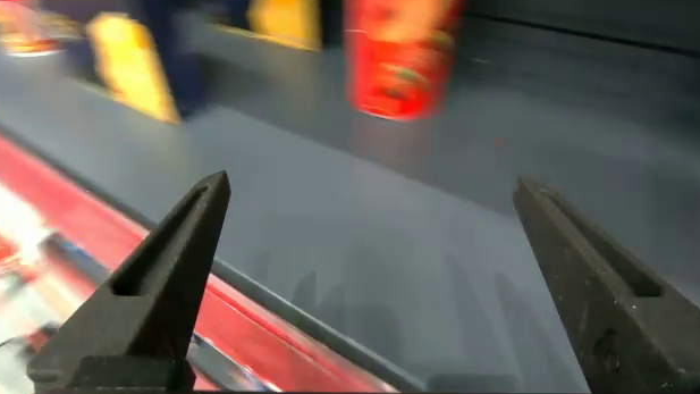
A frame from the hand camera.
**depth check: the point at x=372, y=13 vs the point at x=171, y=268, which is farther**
the point at x=372, y=13

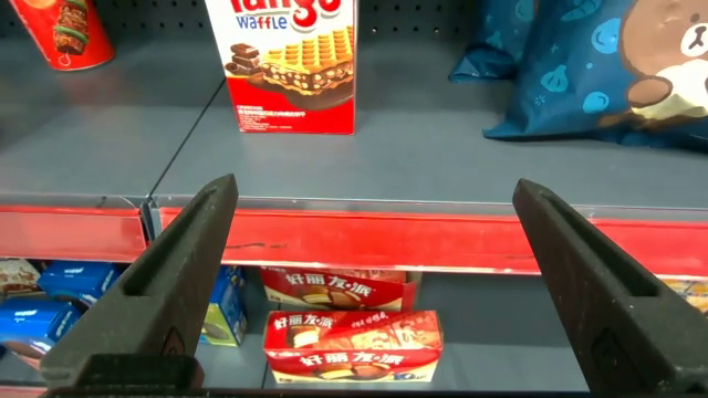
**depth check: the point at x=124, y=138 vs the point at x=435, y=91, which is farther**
the point at x=435, y=91

